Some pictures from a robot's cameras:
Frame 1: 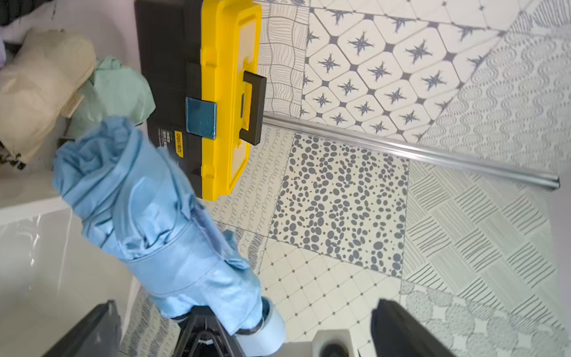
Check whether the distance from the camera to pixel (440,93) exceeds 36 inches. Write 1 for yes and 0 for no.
0
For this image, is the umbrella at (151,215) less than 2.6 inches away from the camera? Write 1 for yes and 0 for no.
0
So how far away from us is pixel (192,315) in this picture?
7.1 inches
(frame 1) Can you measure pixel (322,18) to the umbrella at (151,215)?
22.7 inches
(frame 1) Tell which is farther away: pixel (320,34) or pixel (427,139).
pixel (427,139)
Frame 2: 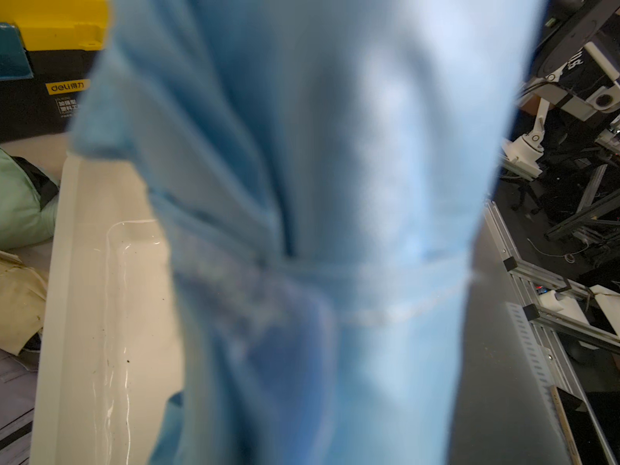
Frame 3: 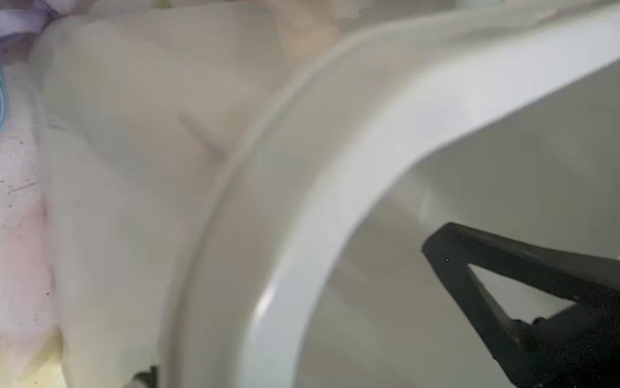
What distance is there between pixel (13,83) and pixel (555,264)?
8.1 inches
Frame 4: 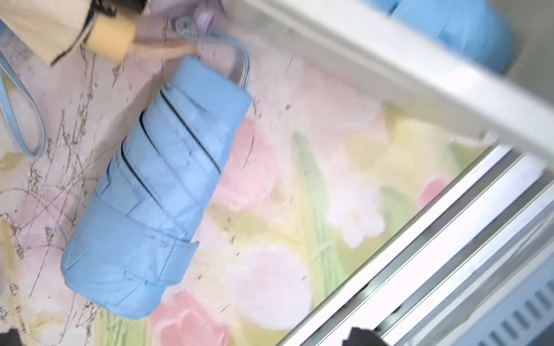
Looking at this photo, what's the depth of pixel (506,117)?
5.4 inches
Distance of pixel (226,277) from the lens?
10.9 inches
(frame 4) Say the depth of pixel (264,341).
11.5 inches
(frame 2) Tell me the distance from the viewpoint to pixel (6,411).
8.3 inches
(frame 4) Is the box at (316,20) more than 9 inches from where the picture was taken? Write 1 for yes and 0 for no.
0
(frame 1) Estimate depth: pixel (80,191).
4.9 inches
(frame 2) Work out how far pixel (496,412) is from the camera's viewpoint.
17.4 inches
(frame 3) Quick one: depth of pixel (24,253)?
7.1 inches
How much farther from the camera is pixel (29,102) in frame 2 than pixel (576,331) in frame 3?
5.4 inches
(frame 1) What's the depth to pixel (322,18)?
23.2 inches
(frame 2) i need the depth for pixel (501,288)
24.7 inches
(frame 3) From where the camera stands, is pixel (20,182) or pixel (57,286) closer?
pixel (20,182)
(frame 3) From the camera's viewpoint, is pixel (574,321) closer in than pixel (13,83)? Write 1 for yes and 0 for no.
0
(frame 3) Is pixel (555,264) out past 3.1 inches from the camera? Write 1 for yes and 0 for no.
1
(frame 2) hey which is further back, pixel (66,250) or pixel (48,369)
pixel (66,250)
